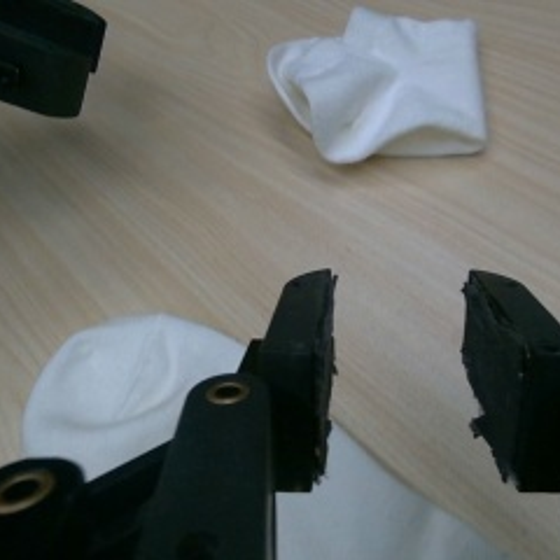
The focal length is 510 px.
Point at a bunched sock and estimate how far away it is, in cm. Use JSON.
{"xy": [388, 80], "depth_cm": 21.5}
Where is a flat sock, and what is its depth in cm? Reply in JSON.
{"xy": [131, 374], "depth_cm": 16.8}
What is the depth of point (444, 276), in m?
0.182
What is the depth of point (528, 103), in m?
0.226
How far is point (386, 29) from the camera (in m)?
0.230
